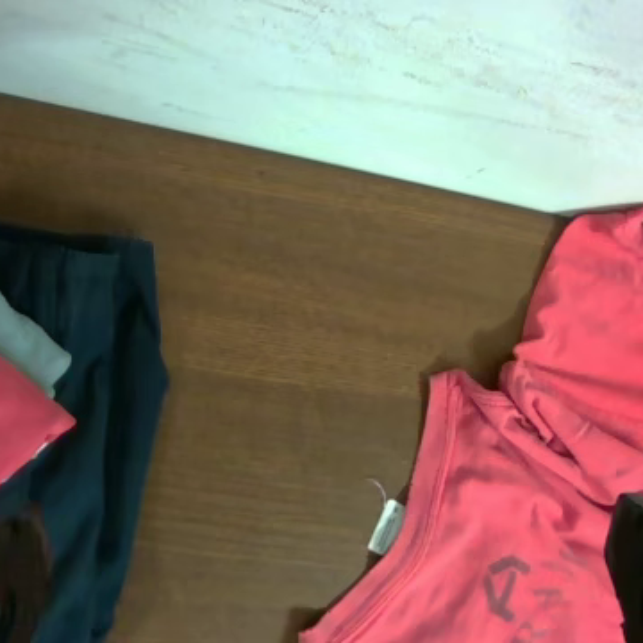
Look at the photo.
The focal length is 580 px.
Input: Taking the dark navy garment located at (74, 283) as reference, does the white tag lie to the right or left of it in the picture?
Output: right
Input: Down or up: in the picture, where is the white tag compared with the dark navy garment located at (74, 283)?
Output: down
